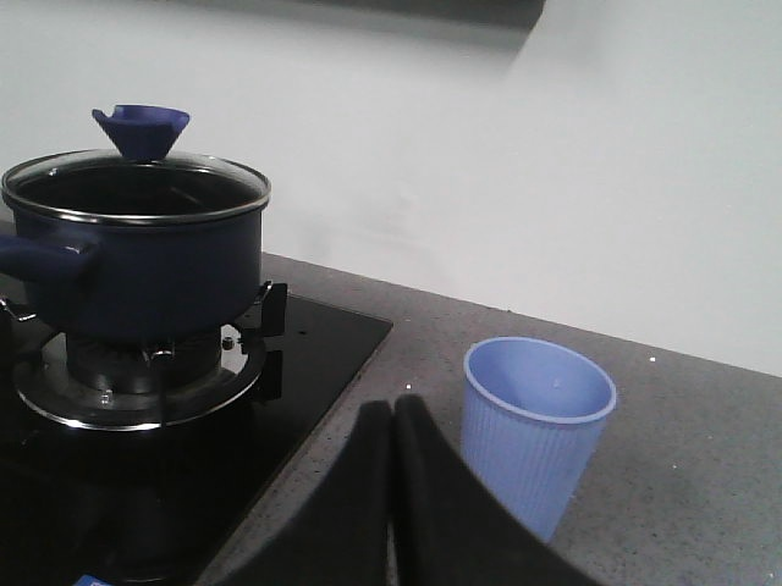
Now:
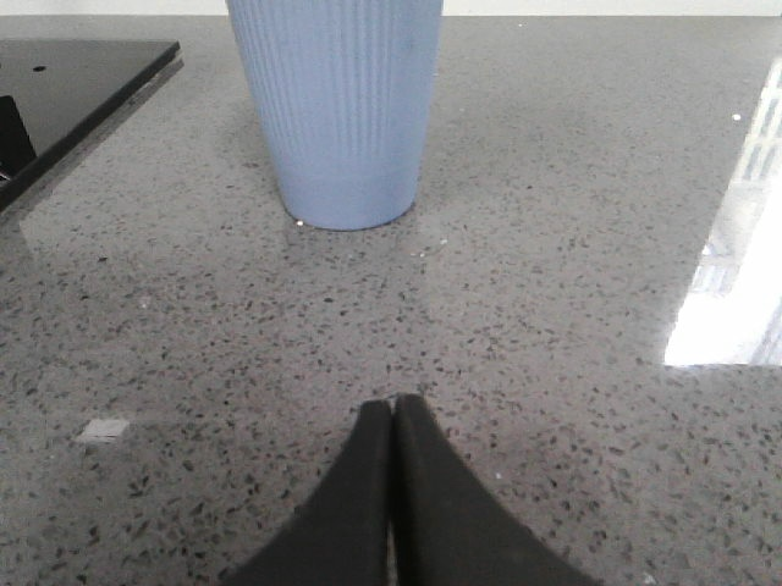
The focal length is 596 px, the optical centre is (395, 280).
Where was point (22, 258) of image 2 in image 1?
hidden
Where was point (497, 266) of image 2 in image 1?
out of view
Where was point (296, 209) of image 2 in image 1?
hidden
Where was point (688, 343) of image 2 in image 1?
out of view
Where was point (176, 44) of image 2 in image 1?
[391, 325]
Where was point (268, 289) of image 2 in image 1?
out of view
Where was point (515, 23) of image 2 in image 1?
[648, 356]
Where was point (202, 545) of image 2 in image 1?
out of view
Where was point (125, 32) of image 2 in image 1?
[354, 296]
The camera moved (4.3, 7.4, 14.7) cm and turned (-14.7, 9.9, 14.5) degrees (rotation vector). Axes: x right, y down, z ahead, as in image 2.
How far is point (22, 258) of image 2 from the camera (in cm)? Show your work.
In image 1: hidden, so can't triangulate
Estimated depth ≈ 22.3 cm
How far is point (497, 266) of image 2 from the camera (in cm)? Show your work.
In image 1: out of view, so can't triangulate
Estimated depth ≈ 21.8 cm
